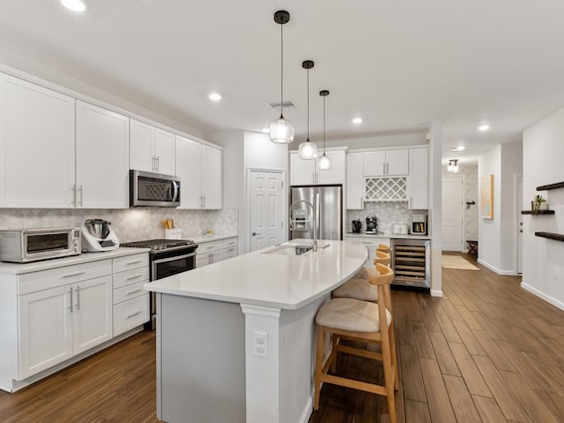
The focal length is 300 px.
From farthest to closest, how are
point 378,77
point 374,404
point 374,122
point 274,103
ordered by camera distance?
1. point 374,122
2. point 274,103
3. point 378,77
4. point 374,404

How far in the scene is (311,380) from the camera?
2.00m

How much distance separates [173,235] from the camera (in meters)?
4.20

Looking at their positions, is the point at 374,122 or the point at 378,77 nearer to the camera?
the point at 378,77

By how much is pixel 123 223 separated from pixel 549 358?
14.8 ft

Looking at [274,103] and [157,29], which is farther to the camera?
[274,103]

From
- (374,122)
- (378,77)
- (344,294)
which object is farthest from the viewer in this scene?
(374,122)

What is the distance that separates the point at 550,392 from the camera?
218 centimetres

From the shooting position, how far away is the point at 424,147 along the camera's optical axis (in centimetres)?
509

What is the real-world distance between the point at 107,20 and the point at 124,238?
7.69 feet

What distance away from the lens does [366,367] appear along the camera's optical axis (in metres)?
2.50

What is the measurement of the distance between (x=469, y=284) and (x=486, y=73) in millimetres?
3703

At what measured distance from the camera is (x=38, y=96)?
2444mm

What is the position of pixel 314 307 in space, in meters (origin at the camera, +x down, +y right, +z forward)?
(0.65, 0.22, 2.05)

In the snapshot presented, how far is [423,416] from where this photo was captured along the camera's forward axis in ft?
6.28

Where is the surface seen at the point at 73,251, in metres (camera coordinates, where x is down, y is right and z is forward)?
(0.35, -1.82, 2.65)

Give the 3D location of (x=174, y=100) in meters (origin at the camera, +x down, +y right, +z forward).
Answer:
(-1.39, -1.36, 3.82)

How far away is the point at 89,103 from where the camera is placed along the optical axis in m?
2.89

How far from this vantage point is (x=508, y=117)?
4.46 m

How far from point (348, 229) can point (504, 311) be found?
263 centimetres

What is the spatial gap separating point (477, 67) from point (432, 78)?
0.40 m

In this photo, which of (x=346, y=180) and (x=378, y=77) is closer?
(x=378, y=77)

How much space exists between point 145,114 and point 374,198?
393 centimetres
